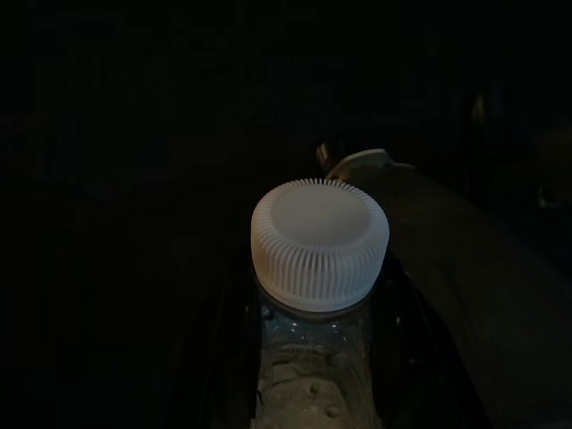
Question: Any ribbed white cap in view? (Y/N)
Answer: Y.

